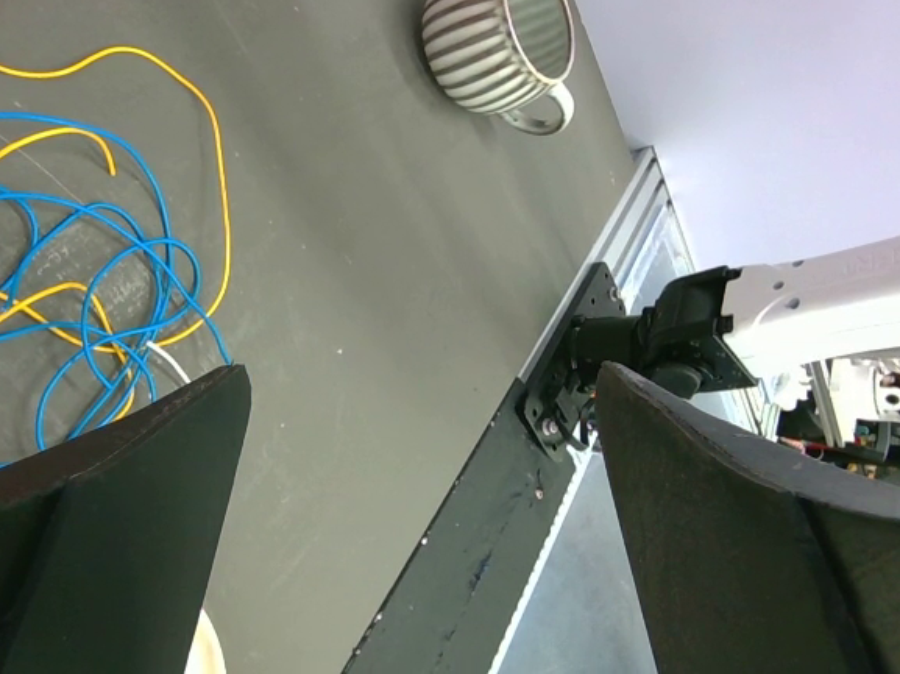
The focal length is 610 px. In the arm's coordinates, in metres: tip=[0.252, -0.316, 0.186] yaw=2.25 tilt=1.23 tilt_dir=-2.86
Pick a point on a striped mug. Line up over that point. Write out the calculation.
Striped mug: at (496, 17)
Spot straight below the gripper: (138, 394)
Error right in the image ≈ 0.166 m
Error up in the image ≈ 0.228 m
Image right, in the arm's axes = (cos(yaw), sin(yaw)) = (cos(2.25), sin(2.25)) = (-0.628, 0.778)
Image up, in the arm's axes = (-sin(yaw), cos(yaw)) = (-0.778, -0.628)
Move = error right * image right + error up * image up = 0.166 * (-0.628, 0.778) + 0.228 * (-0.778, -0.628) = (-0.282, -0.014) m
Goal = tip + move = (0.252, -0.316) + (-0.282, -0.014) = (-0.030, -0.330) m
Distance to move = sqrt((-0.282)^2 + (-0.014)^2) = 0.282 m
Already lined up (within 0.02 m)? 0.282 >= 0.02, so no
